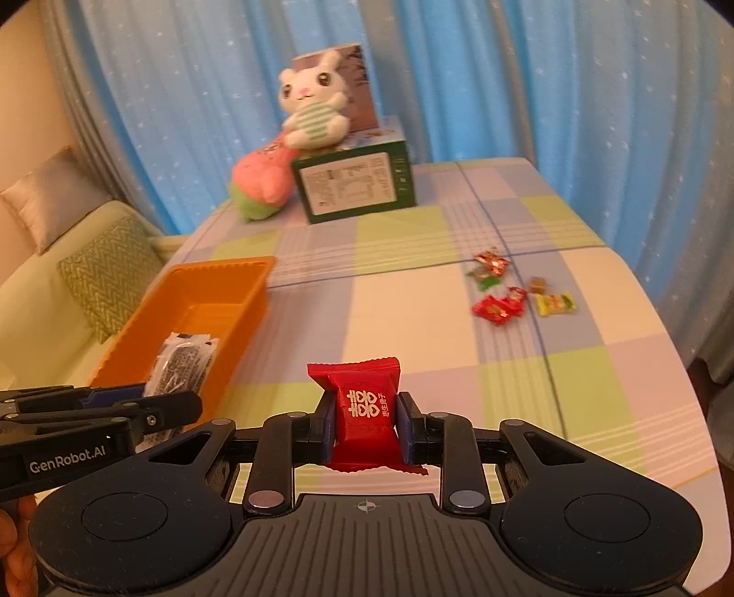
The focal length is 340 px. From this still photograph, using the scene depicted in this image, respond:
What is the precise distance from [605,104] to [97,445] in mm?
958

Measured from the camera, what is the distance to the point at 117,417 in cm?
11.7

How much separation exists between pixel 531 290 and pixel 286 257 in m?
0.378

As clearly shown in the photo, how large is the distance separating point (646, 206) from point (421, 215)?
704 mm

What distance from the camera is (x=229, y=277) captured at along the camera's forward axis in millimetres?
467

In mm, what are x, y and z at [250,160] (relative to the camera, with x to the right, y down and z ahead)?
(-241, -328, 637)

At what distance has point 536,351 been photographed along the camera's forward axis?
0.327 meters

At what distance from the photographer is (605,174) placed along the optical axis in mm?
650

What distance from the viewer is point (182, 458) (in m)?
0.073

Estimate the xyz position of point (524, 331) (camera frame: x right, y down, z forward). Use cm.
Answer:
(17.4, 1.6, 34.8)

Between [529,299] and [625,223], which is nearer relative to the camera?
[529,299]

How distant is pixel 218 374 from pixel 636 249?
110.2 cm

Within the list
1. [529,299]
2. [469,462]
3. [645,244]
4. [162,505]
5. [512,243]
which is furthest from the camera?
[645,244]

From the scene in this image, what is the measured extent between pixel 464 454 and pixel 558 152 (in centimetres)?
90.4

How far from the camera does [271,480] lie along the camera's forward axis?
63 millimetres

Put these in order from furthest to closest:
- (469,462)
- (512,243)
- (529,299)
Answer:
(512,243) → (529,299) → (469,462)

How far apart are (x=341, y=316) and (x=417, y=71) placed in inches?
24.48

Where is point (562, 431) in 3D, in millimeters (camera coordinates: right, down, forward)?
(175, 102, 258)

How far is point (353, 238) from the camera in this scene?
0.549 meters

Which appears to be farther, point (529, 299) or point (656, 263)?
point (656, 263)

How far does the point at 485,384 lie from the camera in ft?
1.035

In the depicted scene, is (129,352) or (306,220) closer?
(129,352)

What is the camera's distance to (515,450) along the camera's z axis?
0.073 m
